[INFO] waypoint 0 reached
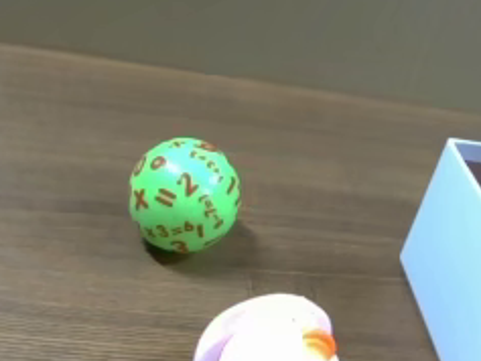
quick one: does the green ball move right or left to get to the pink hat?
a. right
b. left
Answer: a
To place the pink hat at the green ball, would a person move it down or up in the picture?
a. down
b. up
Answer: b
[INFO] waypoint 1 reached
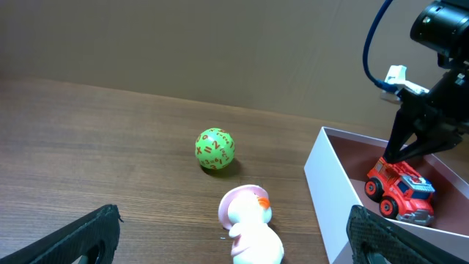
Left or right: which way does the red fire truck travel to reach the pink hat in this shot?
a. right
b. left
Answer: b
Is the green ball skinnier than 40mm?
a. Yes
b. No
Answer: b
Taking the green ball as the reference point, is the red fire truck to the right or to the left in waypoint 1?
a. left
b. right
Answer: b
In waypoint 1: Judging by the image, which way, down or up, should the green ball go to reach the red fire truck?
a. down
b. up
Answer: a
